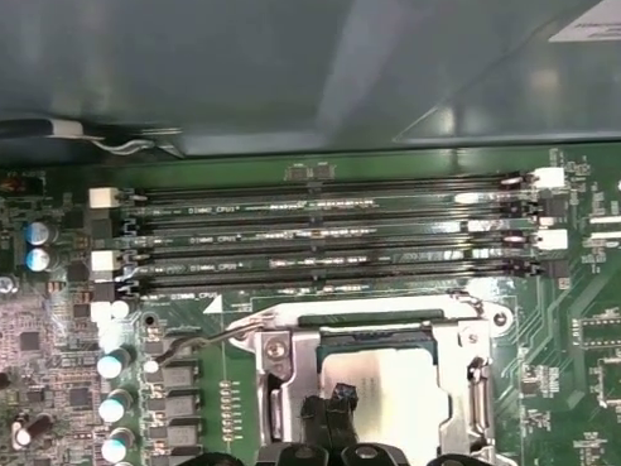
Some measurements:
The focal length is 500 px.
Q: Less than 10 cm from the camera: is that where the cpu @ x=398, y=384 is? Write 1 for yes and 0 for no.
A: 0
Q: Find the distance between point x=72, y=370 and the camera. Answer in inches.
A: 7.0 in
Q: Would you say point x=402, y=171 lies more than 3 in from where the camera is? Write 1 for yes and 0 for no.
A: 1
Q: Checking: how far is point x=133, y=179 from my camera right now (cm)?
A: 17.8 cm
